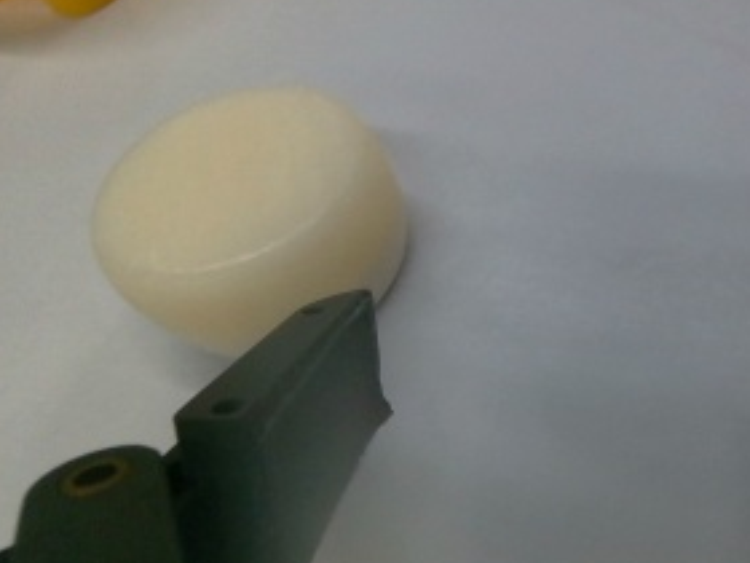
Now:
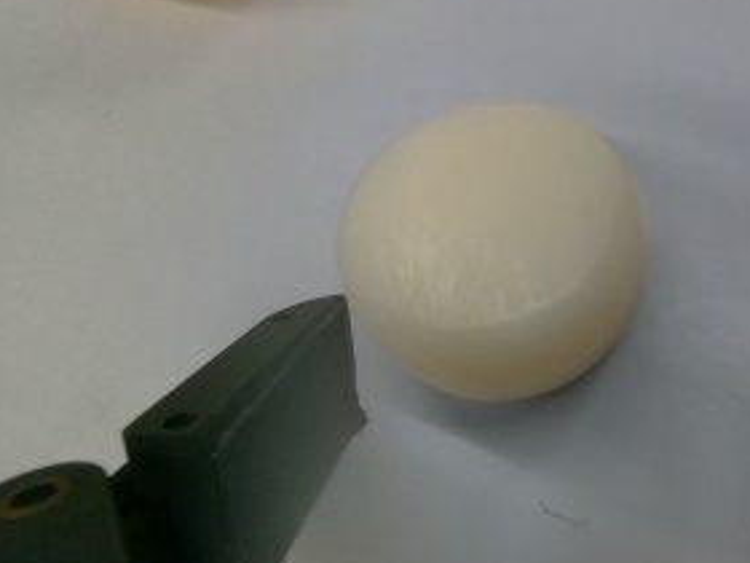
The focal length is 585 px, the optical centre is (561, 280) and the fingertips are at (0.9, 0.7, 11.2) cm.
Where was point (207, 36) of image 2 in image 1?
[2, 81]
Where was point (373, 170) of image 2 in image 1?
[137, 154]
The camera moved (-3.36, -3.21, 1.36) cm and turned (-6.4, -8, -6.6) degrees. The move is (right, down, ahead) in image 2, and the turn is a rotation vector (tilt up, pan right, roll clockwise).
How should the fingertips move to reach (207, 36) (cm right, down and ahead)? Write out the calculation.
Same point in image 1: (2, 81)
Lens distortion: small
Corrected for the turn = (2, 81) rotated by (6.4, 8, 6.6) degrees = (146, -24)
Shift in x = 146 − 207 = -61 px
Pixels from centre = 146 − 561 = -415 px
Depth = (focal length × move right − pixels from centre × move ahead) / shift = (585 × (-3.36) − (-415) × 1.36) / (-61) = (-1965.6 − (-564.4)) / (-61) = -1401.2 / (-61) = 23.0 cm
Right of the camera ≈ -14.0 cm
Down from the camera ≈ -9.8 cm
Offset = (right, down, depth) − fingertips = (-14.0, -9.8, 23.0) − (0.9, 0.7, 11.2) = (-14.9, -10.5, 11.8) cm
Between the fingers? no
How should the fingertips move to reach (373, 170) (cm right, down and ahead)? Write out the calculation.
Same point in image 1: (137, 154)
Lens distortion: small
Corrected for the turn = (137, 154) rotated by (6.4, 8, 6.6) degrees = (259, 56)
Shift in x = 259 − 373 = -114 px
Pixels from centre = 259 − 561 = -302 px
Depth = (focal length × move right − pixels from centre × move ahead) / shift = (585 × (-3.36) − (-302) × 1.36) / (-114) = (-1965.6 − (-410.72)) / (-114) = -1554.88 / (-114) = 13.6 cm
Right of the camera = (x − centre x) × depth / focal length = (373 − 561) × 13.6 / 585 = -4.4 cm
Down from the camera = (y − centre y) × depth / focal length = (170 − 280) × 13.6 / 585 = -2.6 cm
Offset = (right, down, depth) − fingertips = (-4.4, -2.6, 13.6) − (0.9, 0.7, 11.2) = (-5.3, -3.3, 2.4) cm
Between the fingers? no
